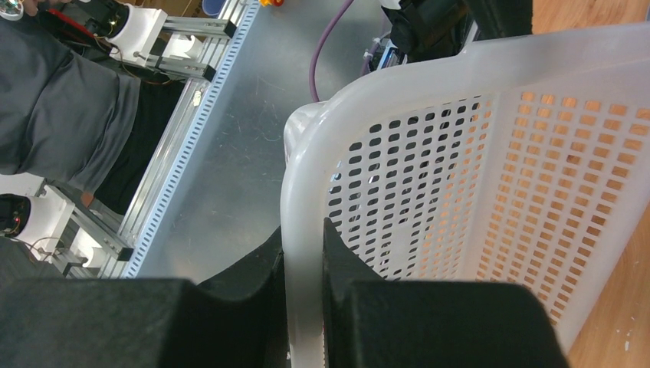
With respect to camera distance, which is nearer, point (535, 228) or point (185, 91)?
point (535, 228)

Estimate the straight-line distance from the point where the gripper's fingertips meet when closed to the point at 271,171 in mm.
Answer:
438

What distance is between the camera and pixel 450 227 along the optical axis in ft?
0.95

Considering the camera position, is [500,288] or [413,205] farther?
[413,205]

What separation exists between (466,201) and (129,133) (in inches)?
38.29

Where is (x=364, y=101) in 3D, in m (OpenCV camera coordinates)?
(0.012, -0.022, 0.091)

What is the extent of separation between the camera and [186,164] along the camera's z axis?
69.3cm

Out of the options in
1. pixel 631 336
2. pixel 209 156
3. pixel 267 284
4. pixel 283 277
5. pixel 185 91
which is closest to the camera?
pixel 267 284

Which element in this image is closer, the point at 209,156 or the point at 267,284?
the point at 267,284

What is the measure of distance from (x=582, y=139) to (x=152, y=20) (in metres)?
0.95

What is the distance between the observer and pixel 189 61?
75.3 cm

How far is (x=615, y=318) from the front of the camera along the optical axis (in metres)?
0.32

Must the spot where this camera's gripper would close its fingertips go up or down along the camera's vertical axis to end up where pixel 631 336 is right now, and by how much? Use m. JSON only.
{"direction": "down", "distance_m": 0.129}

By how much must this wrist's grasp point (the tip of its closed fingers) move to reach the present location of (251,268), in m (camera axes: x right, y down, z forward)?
(-0.013, 0.003, -0.061)

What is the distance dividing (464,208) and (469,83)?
0.682ft

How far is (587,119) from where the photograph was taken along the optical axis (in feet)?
0.73

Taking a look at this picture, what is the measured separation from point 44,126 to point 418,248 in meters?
0.97

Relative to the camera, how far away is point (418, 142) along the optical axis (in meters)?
0.23

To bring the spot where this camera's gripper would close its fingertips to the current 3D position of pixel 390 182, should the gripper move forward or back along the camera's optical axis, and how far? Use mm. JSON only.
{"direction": "forward", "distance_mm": 79}

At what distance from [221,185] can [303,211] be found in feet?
1.84

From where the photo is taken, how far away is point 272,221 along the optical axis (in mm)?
547

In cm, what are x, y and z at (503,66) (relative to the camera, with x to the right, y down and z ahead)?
(5.9, -3.8, 10.6)

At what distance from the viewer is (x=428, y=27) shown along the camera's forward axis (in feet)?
1.22

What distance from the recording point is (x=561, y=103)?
224 millimetres

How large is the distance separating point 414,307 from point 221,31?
32.00 inches

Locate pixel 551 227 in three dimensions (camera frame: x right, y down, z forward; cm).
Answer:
(18.9, 3.7, 26.9)

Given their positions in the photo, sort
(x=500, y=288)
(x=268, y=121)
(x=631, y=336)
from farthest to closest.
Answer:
(x=268, y=121) → (x=631, y=336) → (x=500, y=288)
